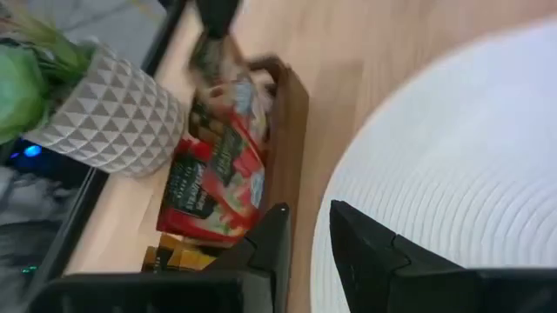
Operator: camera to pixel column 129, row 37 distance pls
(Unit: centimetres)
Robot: 262.8 cm
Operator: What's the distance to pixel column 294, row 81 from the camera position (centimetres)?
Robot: 25.9 cm
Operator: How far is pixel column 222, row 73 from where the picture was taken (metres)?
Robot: 0.204 m
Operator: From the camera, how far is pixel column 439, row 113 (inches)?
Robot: 8.5 in
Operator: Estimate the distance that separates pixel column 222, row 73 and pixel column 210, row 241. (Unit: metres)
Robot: 0.120 m
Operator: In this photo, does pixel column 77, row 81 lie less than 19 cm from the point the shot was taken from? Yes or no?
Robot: no
